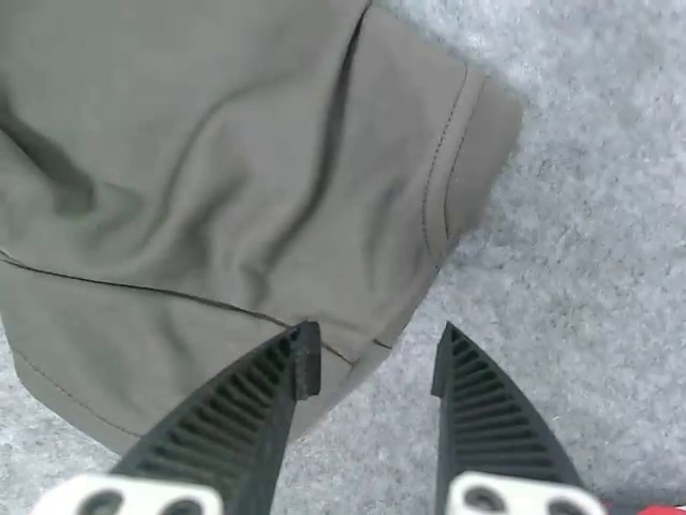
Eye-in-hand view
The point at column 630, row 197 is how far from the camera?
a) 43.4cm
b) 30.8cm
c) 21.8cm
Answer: c
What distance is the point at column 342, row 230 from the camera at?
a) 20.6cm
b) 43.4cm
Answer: a
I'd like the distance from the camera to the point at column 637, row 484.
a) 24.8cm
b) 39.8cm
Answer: a
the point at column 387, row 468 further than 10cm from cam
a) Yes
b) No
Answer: a
